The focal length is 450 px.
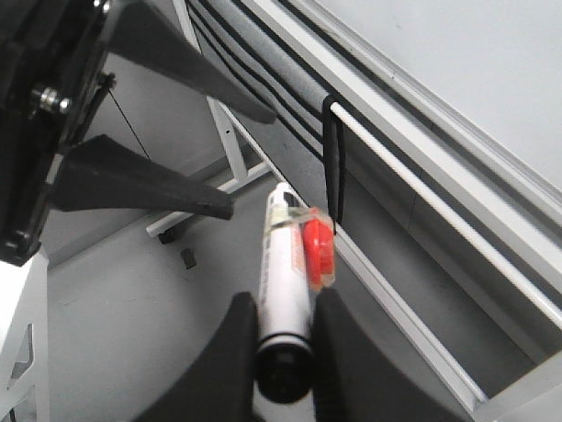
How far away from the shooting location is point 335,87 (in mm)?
430

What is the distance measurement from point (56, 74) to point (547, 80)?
0.23 meters

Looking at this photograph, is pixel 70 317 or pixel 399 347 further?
pixel 70 317

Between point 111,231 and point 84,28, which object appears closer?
point 84,28

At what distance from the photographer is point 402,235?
3.747 ft

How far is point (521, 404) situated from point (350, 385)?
0.47 meters

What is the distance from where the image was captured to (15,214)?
0.600 feet

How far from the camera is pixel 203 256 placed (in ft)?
4.09

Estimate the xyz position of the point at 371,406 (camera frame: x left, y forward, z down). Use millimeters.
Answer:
(-13, 67, 29)

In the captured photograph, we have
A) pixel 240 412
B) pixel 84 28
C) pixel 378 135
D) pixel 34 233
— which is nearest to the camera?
pixel 240 412

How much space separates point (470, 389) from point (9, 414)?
0.51 metres

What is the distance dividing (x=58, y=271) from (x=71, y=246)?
0.305 feet

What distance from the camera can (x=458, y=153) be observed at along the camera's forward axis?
328 mm

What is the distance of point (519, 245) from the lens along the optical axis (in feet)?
1.02

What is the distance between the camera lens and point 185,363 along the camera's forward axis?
1.09m

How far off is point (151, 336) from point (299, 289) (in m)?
1.10

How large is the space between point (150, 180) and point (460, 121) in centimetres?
21.5

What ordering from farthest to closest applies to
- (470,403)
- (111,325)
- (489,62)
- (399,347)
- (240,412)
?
1. (111,325)
2. (399,347)
3. (470,403)
4. (489,62)
5. (240,412)

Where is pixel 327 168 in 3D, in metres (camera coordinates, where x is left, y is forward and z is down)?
(-0.059, 0.570, -0.054)

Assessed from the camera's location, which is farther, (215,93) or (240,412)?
(215,93)

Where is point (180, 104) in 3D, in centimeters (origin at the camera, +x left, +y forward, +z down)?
(23.6, 105.7, -25.0)

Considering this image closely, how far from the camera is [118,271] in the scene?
1254mm

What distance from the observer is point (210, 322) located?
113.9 centimetres
